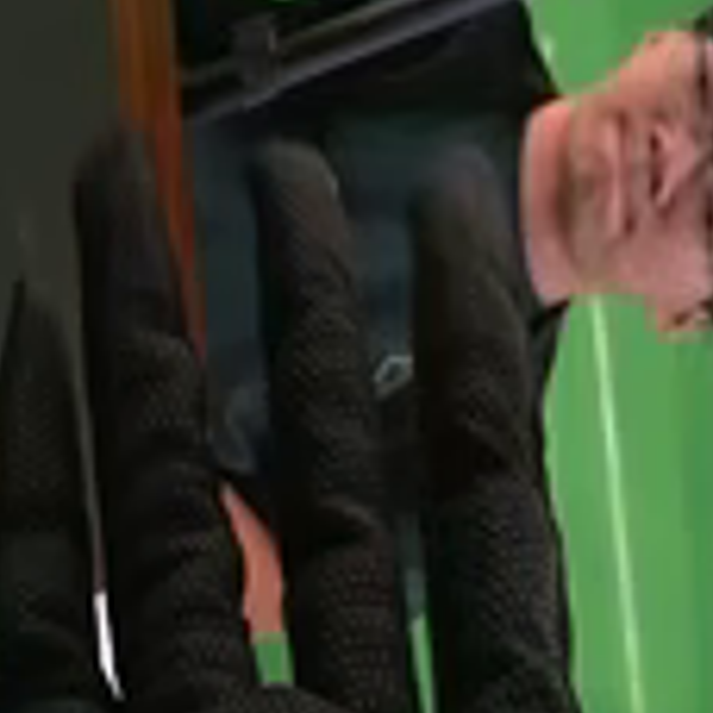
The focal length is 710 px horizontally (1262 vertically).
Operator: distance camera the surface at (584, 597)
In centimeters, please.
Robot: 138
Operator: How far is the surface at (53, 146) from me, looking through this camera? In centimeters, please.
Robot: 30
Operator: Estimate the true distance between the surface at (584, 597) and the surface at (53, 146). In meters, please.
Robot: 1.26
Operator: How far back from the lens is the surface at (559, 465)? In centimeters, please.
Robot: 140
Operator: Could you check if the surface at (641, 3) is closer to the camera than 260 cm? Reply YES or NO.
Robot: YES
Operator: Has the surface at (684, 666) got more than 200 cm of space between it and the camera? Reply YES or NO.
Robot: NO
